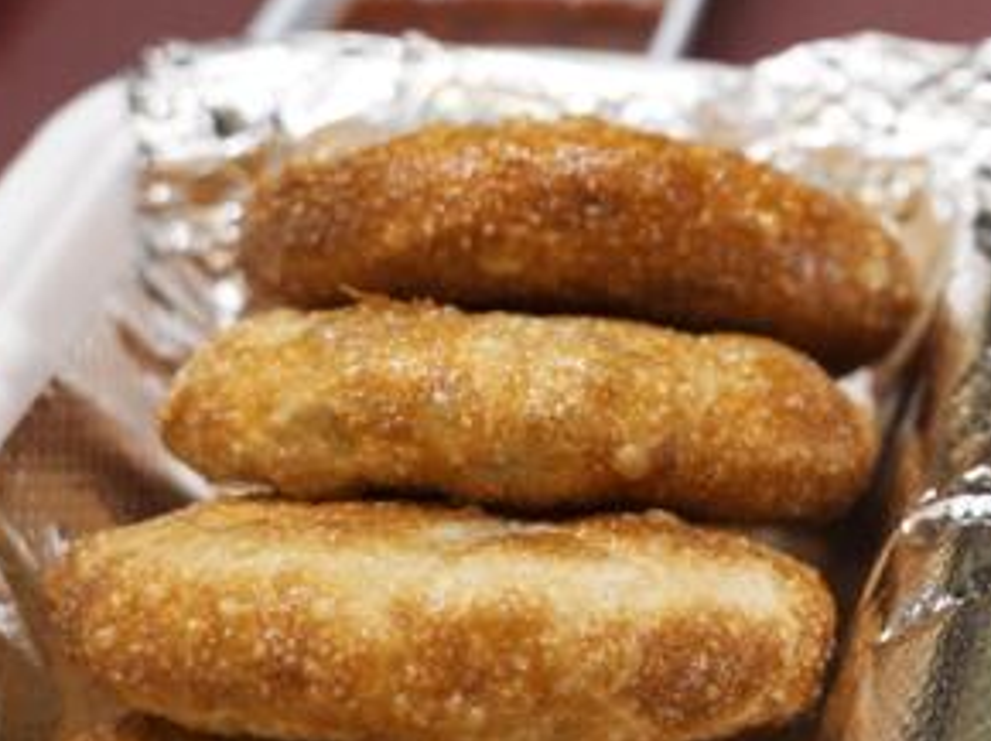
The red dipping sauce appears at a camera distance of 52 centimetres.
